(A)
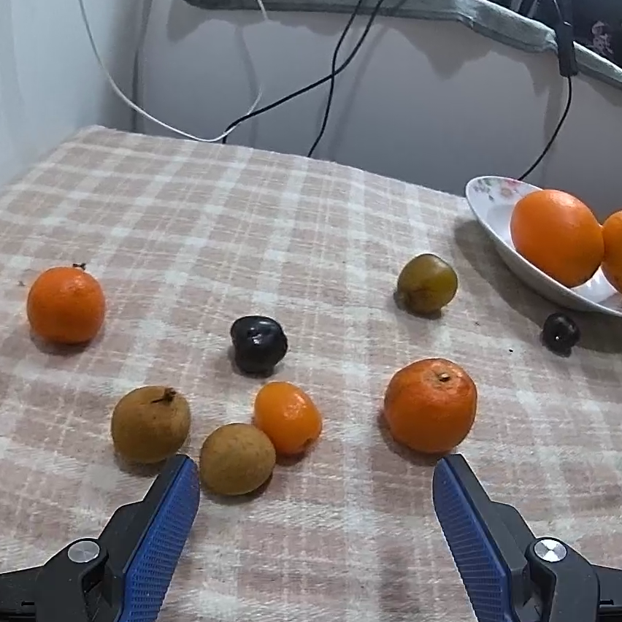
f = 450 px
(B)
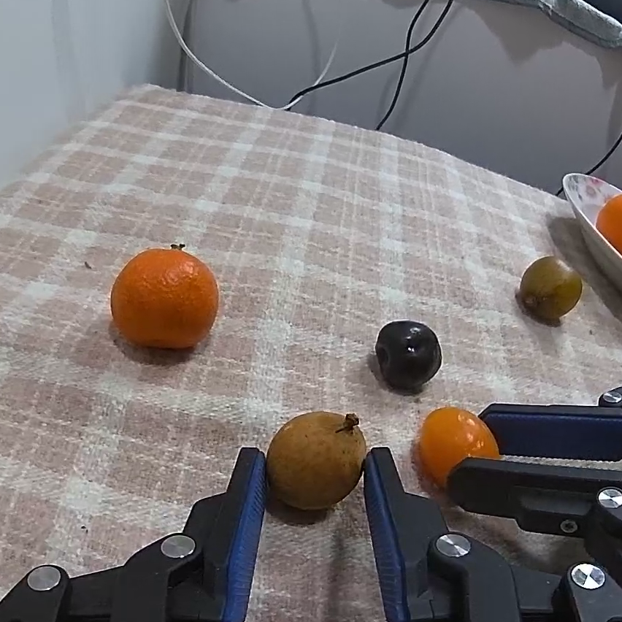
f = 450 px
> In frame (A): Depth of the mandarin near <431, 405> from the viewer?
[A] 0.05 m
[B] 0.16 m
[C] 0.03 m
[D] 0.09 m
[B]
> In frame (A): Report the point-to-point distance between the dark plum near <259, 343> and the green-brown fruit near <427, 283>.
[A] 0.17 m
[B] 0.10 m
[B]
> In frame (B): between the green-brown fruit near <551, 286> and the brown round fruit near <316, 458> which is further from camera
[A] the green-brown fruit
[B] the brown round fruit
[A]
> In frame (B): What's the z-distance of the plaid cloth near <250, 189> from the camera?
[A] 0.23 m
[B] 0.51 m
[A]
